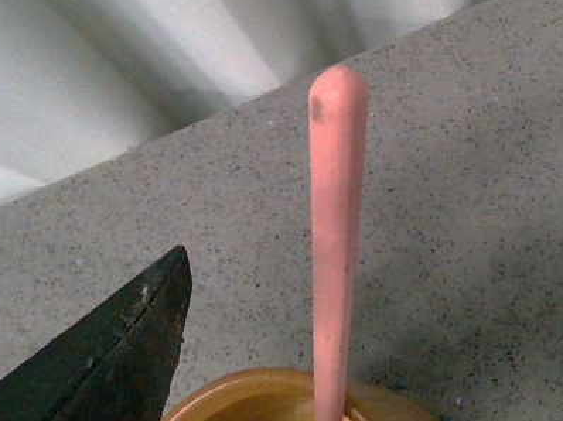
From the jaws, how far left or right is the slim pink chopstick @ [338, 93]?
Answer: left: 1.1 cm
